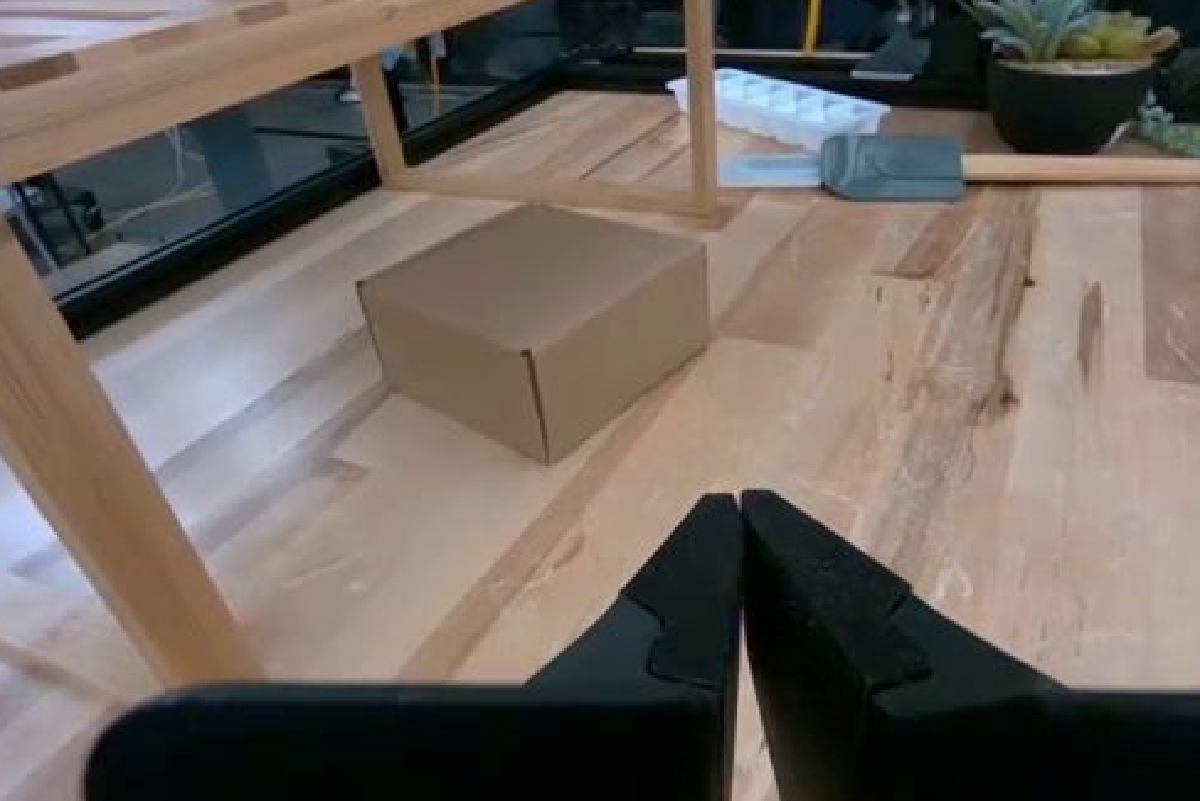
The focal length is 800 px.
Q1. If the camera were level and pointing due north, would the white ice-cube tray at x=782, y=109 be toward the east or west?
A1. east

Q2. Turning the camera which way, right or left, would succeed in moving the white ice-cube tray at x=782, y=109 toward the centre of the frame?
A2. right

